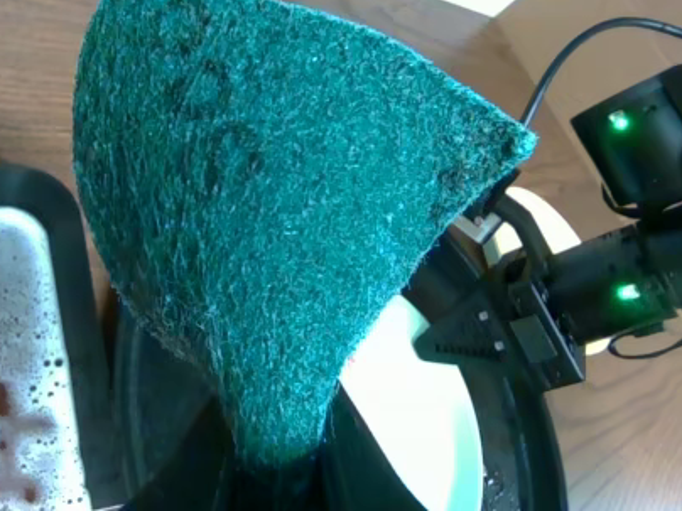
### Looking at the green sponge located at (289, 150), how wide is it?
2.4 inches

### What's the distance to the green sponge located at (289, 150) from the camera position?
3.1 inches

